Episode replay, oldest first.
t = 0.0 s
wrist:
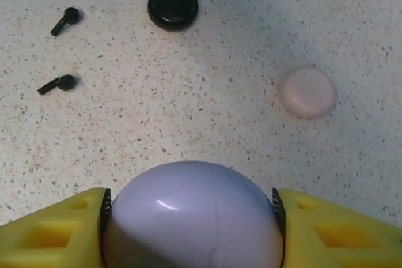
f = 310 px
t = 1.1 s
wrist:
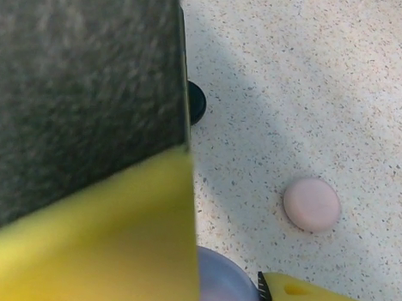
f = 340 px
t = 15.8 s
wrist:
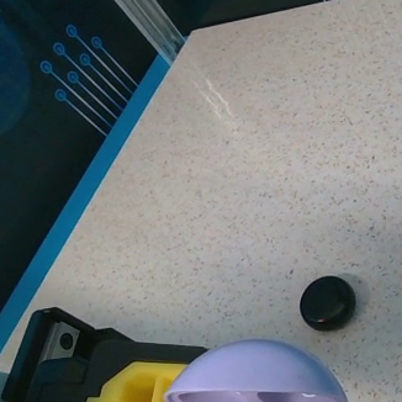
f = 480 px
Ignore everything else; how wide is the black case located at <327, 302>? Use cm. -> About 4.8 cm
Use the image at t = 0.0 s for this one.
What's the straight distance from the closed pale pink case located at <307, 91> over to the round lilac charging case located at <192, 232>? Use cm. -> About 23.4 cm
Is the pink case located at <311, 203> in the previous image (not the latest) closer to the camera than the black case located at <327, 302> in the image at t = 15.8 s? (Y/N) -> Y
